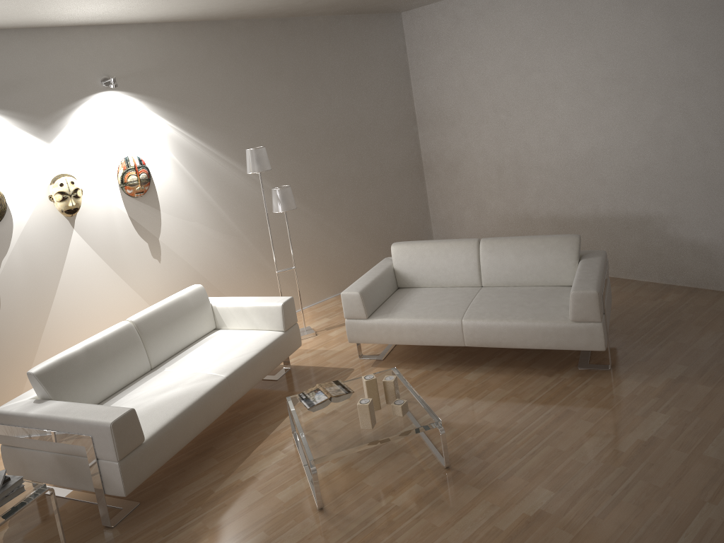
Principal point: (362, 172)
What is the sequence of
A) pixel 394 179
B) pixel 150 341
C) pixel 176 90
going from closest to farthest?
pixel 150 341 → pixel 176 90 → pixel 394 179

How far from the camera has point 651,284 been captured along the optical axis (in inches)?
208

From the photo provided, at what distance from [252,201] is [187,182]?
0.66 m

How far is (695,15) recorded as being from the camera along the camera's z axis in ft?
15.3

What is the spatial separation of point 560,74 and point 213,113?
10.2 ft

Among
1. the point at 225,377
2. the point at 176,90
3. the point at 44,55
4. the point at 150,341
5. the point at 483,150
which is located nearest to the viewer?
the point at 225,377

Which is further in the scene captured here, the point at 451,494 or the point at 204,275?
the point at 204,275

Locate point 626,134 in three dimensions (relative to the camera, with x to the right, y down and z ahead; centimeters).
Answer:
(224, -32, 525)

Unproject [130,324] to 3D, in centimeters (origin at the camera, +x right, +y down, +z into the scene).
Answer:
(-151, 99, 403)

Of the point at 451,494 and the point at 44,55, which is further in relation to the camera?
the point at 44,55

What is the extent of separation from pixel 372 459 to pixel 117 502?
139 centimetres

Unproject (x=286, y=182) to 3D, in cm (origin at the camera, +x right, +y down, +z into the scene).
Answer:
(-72, 10, 592)

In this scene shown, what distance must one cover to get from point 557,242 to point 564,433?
1.48 metres

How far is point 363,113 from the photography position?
6548 mm

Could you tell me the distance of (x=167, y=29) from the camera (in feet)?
16.9

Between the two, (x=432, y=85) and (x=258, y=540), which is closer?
(x=258, y=540)

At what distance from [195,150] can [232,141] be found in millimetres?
365

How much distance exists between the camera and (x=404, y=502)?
117 inches

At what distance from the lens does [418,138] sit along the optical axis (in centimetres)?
708

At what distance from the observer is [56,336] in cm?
460

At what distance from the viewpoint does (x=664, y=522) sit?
8.50ft

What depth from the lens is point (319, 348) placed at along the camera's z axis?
16.4 ft

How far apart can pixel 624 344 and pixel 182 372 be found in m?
2.96
